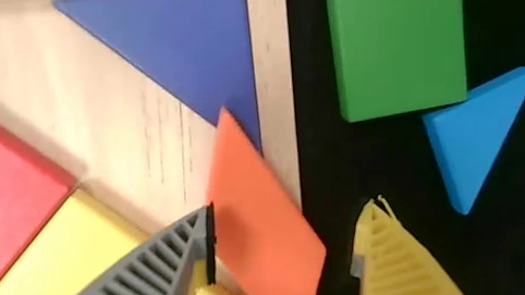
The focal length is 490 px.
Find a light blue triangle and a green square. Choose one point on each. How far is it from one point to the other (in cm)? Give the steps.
Light blue triangle: at (477, 136), depth ~ 14.9 cm
Green square: at (398, 44), depth ~ 13.7 cm
Gap in the image plane ~ 3.7 cm
Depth gap = 14.9 - 13.7 = 1.2 cm
Straight-line distance = sqrt(gap in the image plane**2 + depth gap**2) = sqrt(3.7**2 + 1.2**2) = 3.9 cm
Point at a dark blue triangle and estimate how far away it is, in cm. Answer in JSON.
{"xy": [183, 34], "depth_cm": 13.4}
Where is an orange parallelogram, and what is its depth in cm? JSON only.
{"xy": [259, 230], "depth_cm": 14.8}
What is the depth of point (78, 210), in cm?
13.9
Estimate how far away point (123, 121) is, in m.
0.141
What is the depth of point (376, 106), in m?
0.141
